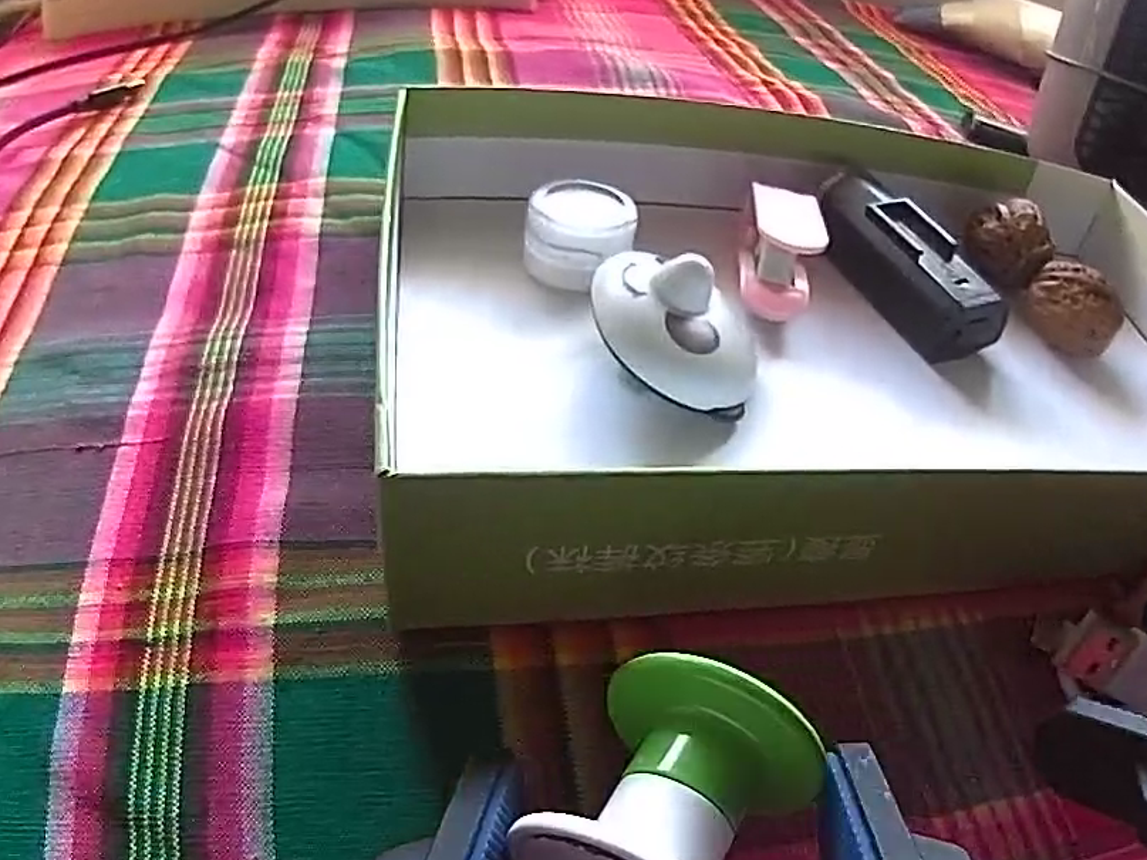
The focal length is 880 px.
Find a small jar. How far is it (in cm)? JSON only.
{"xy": [577, 223], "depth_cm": 19.6}
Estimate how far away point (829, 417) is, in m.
0.196
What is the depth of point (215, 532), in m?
0.145
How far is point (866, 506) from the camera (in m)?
0.137
